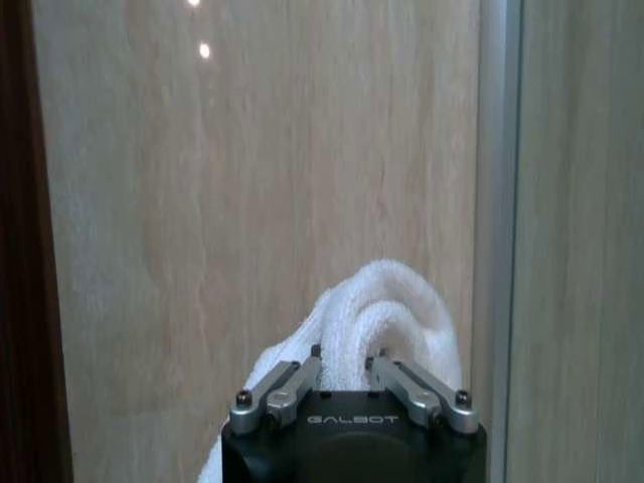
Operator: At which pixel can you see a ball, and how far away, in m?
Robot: Not in view
